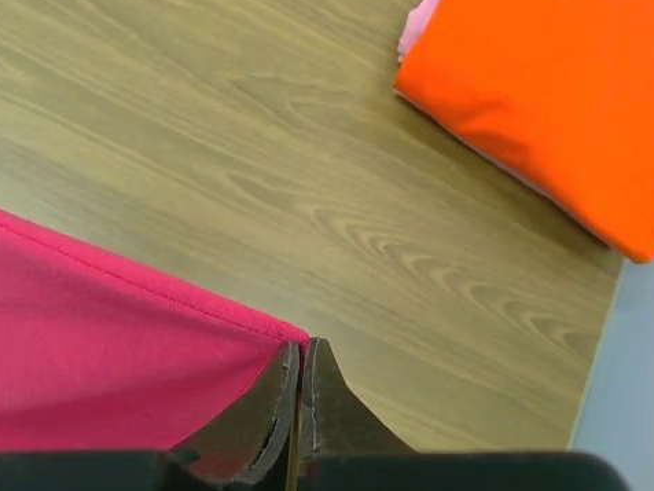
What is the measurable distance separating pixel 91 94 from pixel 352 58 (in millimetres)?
172

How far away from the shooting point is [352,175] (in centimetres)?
36.4

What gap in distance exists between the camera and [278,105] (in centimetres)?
36.1

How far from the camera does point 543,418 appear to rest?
36.1cm

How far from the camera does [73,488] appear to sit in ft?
0.10

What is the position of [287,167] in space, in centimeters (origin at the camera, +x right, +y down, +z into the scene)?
(-2.5, -5.0, 35.3)

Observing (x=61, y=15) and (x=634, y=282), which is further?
(x=634, y=282)

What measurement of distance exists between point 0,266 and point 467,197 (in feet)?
0.95

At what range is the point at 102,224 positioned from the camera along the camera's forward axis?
1.033 feet

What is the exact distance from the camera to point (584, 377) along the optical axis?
0.38m

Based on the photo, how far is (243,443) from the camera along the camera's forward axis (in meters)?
0.08

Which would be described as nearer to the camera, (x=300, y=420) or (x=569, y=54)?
(x=300, y=420)

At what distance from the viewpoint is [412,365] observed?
34.5 centimetres

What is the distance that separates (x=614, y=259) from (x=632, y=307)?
3.8 centimetres

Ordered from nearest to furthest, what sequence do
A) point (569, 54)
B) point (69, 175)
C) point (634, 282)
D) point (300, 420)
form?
point (300, 420), point (69, 175), point (569, 54), point (634, 282)

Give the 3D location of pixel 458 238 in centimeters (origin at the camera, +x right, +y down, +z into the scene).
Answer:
(9.0, -0.4, 37.4)

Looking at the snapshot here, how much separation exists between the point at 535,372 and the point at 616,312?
8.3 cm

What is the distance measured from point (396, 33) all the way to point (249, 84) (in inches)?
4.60

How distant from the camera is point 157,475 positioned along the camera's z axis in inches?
1.29

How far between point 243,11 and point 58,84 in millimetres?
128

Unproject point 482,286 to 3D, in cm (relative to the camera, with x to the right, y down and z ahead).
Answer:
(10.7, 2.8, 37.1)

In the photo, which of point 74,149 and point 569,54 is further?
point 569,54

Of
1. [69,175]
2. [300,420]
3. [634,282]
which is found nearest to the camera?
[300,420]
